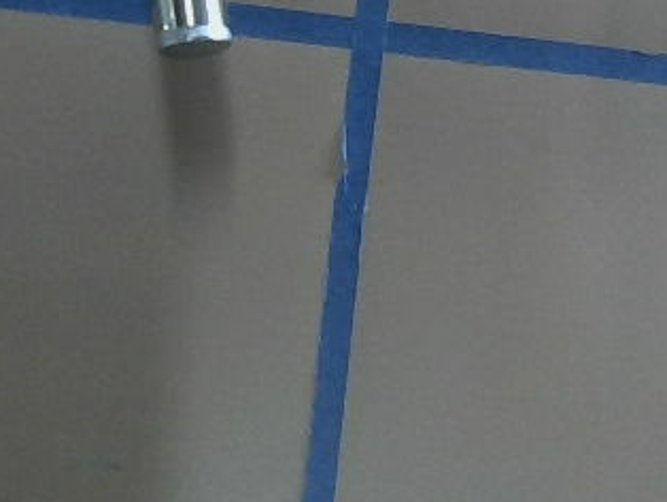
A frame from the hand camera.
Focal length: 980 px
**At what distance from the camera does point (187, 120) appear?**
0.299m

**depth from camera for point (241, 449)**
0.309m

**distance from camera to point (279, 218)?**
0.302m

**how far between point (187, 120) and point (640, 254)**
0.146m

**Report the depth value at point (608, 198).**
0.302m

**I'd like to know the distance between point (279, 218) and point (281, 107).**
0.034m

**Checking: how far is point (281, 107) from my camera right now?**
0.299m

